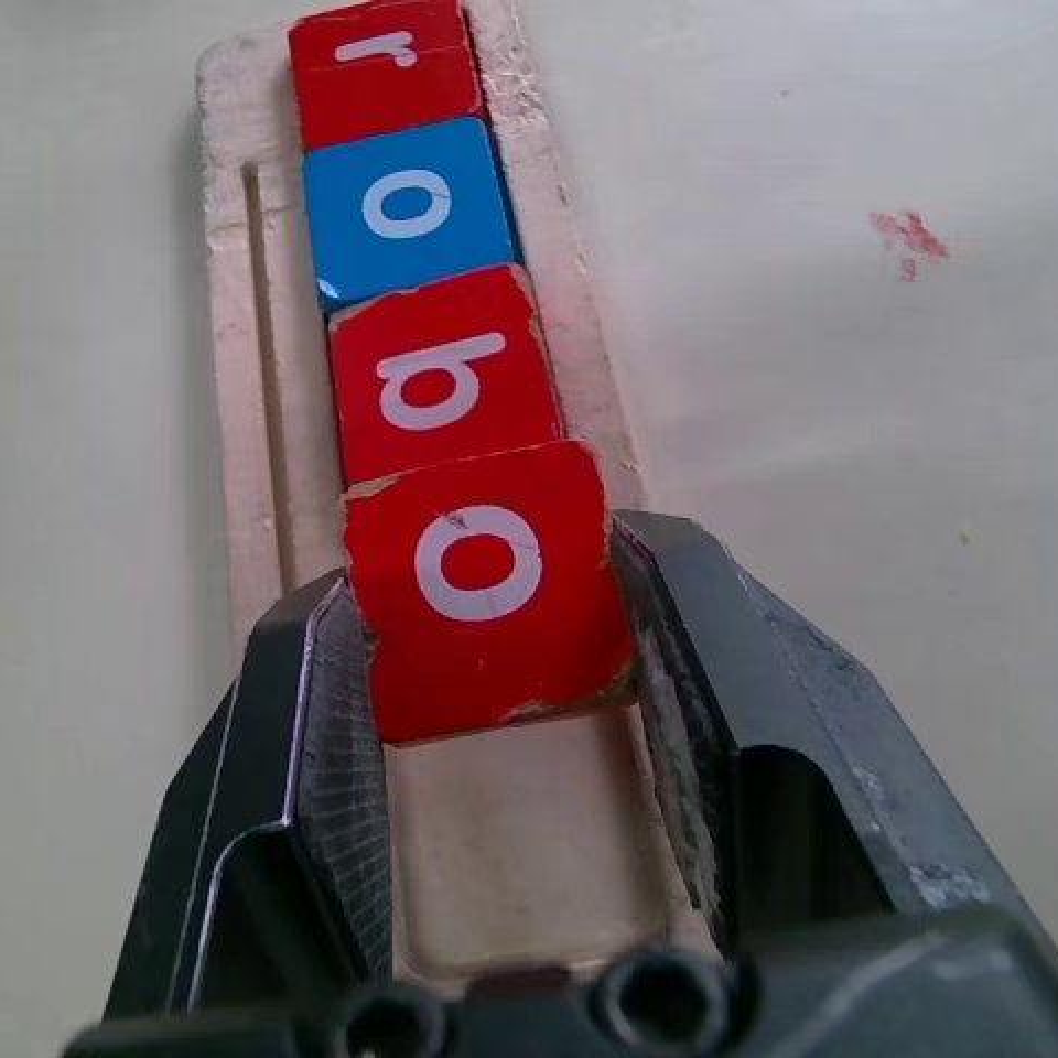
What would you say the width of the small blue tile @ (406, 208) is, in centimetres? Approximately 3.0 centimetres.
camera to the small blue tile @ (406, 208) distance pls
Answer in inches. 5.3 inches, roughly.
